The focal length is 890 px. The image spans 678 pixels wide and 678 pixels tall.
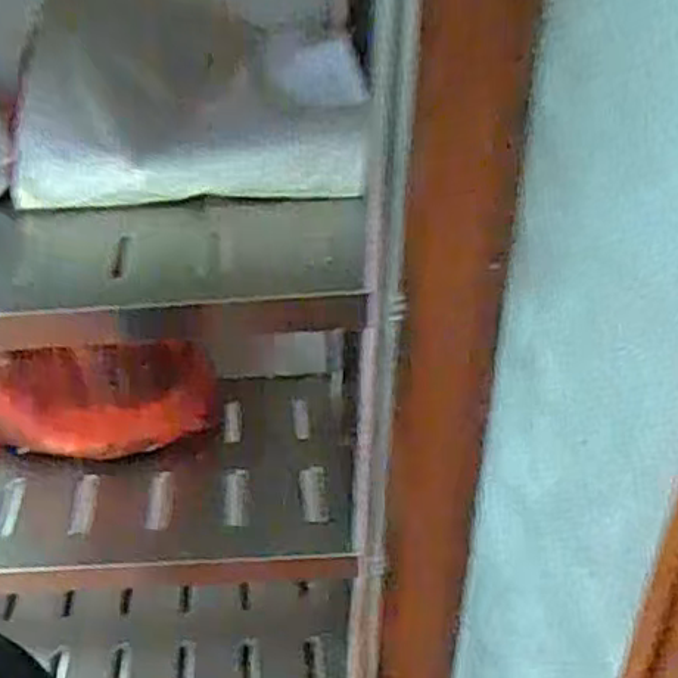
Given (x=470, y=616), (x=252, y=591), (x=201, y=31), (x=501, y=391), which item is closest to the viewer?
(x=201, y=31)

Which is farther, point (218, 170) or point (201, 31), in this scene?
point (218, 170)

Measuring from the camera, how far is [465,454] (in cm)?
124.4

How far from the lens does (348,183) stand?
3.345 ft

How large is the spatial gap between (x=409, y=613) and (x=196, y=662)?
15.55 inches

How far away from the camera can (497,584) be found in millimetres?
1045

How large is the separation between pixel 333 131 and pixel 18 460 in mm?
653

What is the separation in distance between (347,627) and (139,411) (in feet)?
1.82

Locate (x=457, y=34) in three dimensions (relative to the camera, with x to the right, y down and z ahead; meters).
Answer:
(0.073, -0.191, 0.622)

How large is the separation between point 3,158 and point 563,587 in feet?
2.50

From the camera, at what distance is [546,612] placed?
3.288ft

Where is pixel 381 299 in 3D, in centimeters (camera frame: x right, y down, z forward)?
(4.2, -3.7, 94.4)

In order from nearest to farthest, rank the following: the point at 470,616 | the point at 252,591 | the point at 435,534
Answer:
1. the point at 470,616
2. the point at 435,534
3. the point at 252,591

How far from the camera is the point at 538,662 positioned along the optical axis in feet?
3.29

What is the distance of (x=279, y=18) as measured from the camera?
2.554 feet

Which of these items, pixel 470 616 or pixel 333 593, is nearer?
pixel 470 616

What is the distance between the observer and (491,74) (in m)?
0.67

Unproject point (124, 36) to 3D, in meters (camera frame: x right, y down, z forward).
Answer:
(-0.210, -0.290, 0.896)

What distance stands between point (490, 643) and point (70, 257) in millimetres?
666

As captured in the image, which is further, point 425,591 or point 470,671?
point 425,591

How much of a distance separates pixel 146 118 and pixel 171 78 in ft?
0.35

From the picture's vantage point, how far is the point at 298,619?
1.49 meters

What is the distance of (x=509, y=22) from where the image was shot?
1.922 feet
